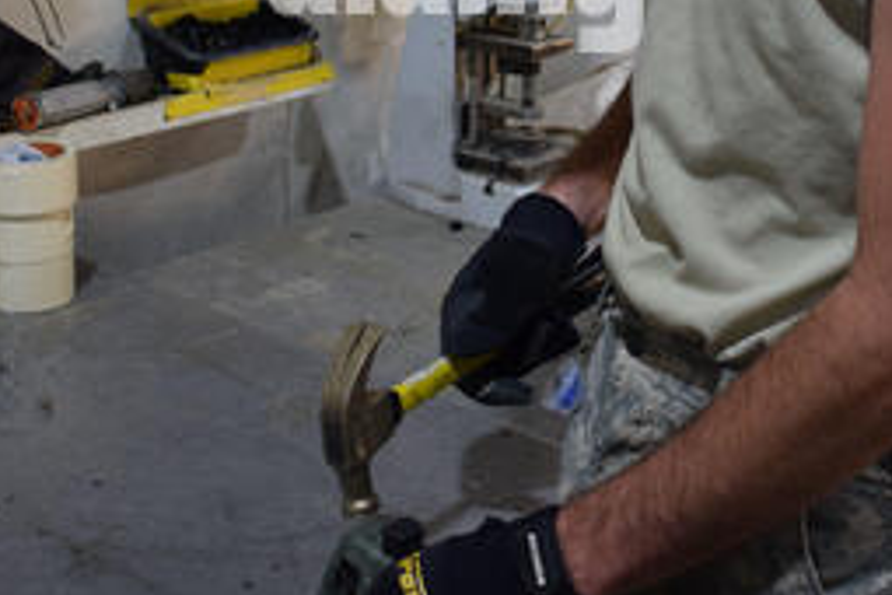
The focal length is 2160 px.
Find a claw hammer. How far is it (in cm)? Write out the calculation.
Position in the image: (393, 404)
Edge pixels: (323, 446), (599, 257)
Size in the image = √((599 − 323)² + (446 − 257)²) = 335 px
Actual size ≈ 27.1 cm
Depth = focal length × actual size / size in the image = 2160 × 27.1 / 335 = 174.7 cm
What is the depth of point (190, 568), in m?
1.77
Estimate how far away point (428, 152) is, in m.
2.56
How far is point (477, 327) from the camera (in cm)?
180.3
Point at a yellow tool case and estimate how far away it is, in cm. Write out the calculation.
Position in the image: (222, 36)
Edge pixels: (127, 1), (330, 78)
Size in the image = √((330 − 127)² + (78 − 1)²) = 217 px
Actual size ≈ 24.8 cm
Depth = focal length × actual size / size in the image = 2160 × 24.8 / 217 = 246.9 cm
